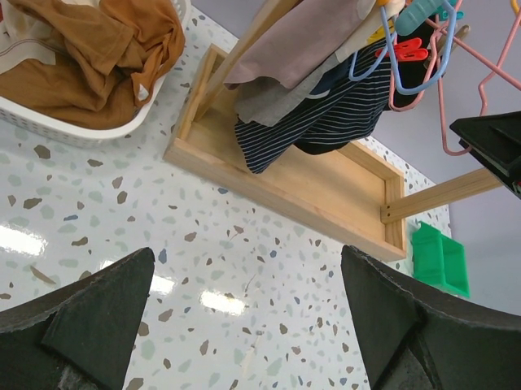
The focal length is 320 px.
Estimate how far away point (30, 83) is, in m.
0.356
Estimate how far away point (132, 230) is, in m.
0.448
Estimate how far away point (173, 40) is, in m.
0.417
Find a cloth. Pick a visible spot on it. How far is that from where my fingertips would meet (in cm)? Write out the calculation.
Where the fingertips would meet: pixel (248, 250), depth ≈ 14.8 cm
Cloth: pixel (344, 117), depth ≈ 39.6 cm
Forward = object depth - fingertip depth = 39.6 - 14.8 = 24.8 cm
Right of the fingertips ≈ 10.7 cm
Down from the fingertips ≈ -12.5 cm
Total distance = √(forward² + right² + down²) = √(24.8² + 10.7² + (-12.5)²) = 29.8 cm
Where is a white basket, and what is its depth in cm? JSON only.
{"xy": [54, 129], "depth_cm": 35.4}
